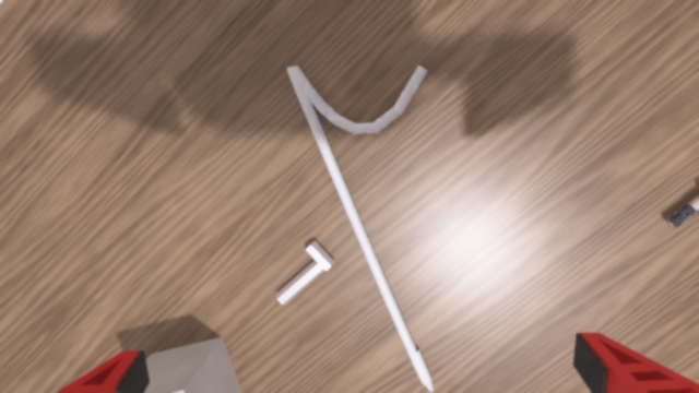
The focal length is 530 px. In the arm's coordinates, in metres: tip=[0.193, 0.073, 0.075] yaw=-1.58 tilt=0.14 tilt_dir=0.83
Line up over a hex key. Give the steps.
Hex key: at (307, 273)
Spot straight below the gripper: (382, 226)
Error right in the image ≈ -0.037 m
Error up in the image ≈ -0.021 m
Image right, in the arm's axes = (cos(yaw), sin(yaw)) = (cos(-1.58), sin(-1.58)) = (-0.009, -1.000)
Image up, in the arm's axes = (-sin(yaw), cos(yaw)) = (1.000, -0.009)
Move = error right × image right + error up × image up = -0.037 × (-0.009, -1.000) + (-0.021) × (1.000, -0.009) = (-0.021, 0.037) m
Goal = tip + move = (0.193, 0.073) + (-0.021, 0.037) = (0.172, 0.110) m
Distance to move = √((-0.021)² + 0.037²) = 0.043 m
Already lined up (within 0.02 m)? 0.043 ≥ 0.02, so no
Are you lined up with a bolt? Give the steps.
Bolt: at (684, 213)
Spot straight below the gripper: (382, 226)
Error right in the image ≈ 0.132 m
Error up in the image ≈ 0.007 m
Image right, in the arm's axes = (cos(yaw), sin(yaw)) = (cos(-1.58), sin(-1.58)) = (-0.009, -1.000)
Image up, in the arm's axes = (-sin(yaw), cos(yaw)) = (1.000, -0.009)
Move = error right × image right + error up × image up = 0.132 × (-0.009, -1.000) + 0.007 × (1.000, -0.009) = (0.006, -0.132) m
Goal = tip + move = (0.193, 0.073) + (0.006, -0.132) = (0.199, -0.059) m
Distance to move = √(0.006² + (-0.132)²) = 0.132 m
Lined up (within 0.02 m)? 0.132 ≥ 0.02, so no
